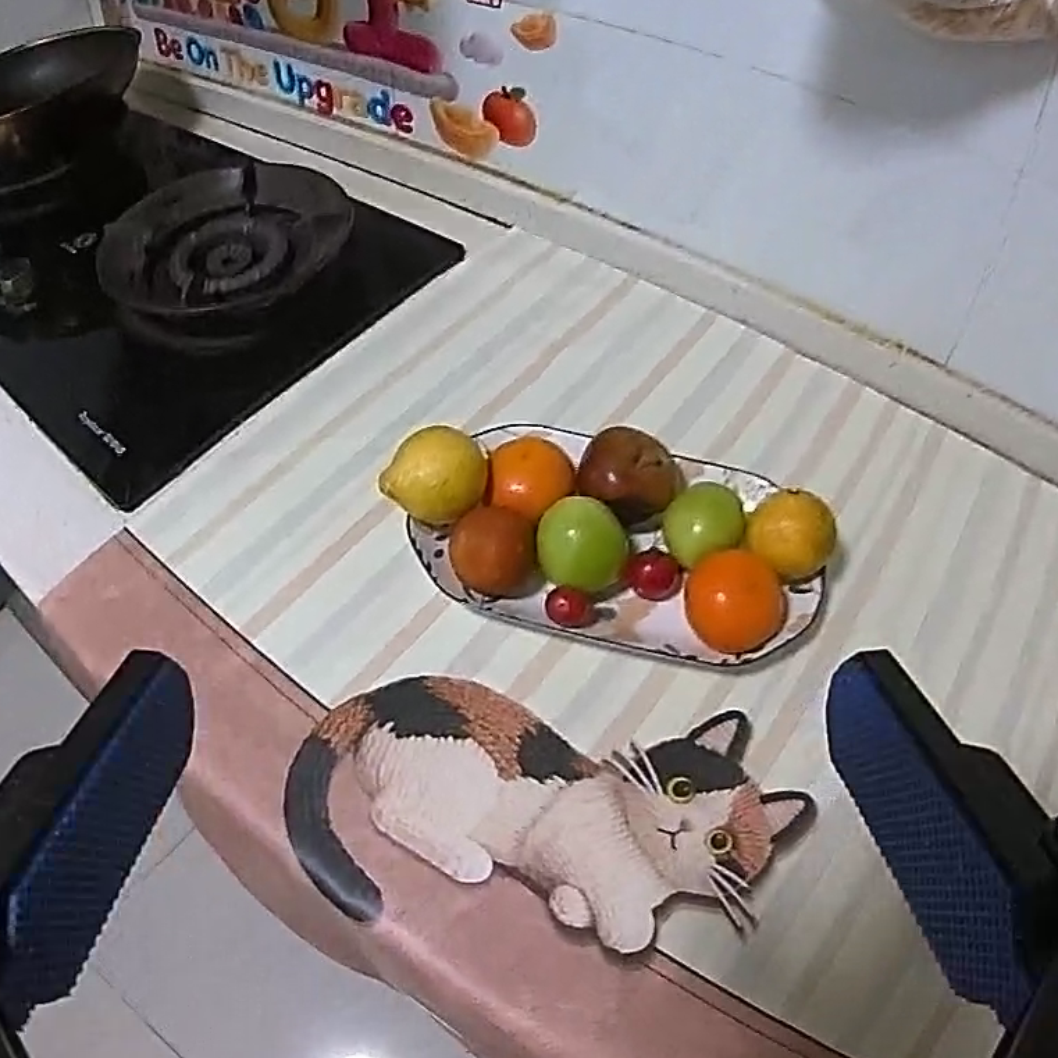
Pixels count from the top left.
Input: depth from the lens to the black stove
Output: About 73.2 centimetres
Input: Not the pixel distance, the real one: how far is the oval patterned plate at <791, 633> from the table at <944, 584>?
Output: About 14.6 centimetres
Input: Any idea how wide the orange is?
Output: About 6.1 centimetres
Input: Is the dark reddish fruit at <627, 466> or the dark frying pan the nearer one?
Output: The dark reddish fruit
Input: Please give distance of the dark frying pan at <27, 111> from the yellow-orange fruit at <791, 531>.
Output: About 84.5 centimetres
